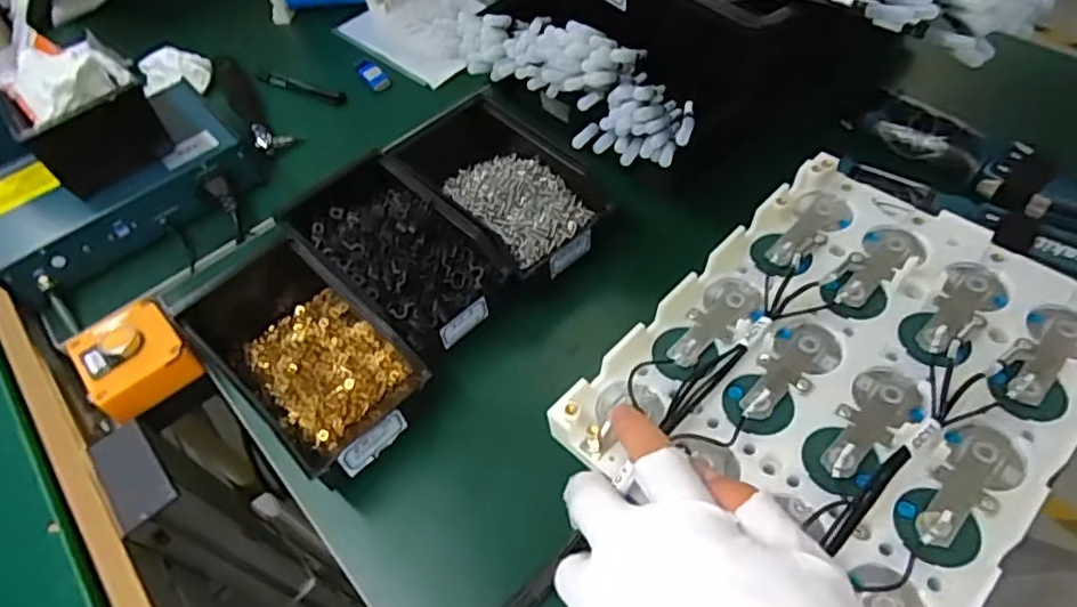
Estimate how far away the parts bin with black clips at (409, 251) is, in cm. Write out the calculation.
Endpoints: (327, 185), (476, 326)
Actual size ≈ 16.4 cm
Apparent size = √((476 − 327)² + (326 − 185)²) = 205 px
Focal length ≈ 660 px
Depth = focal length × actual size ÷ apparent size = 660 × 16.4 ÷ 205 = 52.8 cm
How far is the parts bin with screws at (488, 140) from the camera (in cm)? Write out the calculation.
Endpoints: (429, 121), (586, 252)
Actual size ≈ 17.6 cm
Apparent size = √((586 − 429)² + (252 − 121)²) = 204 px
Depth = focal length × actual size ÷ apparent size = 660 × 17.6 ÷ 204 = 56.9 cm
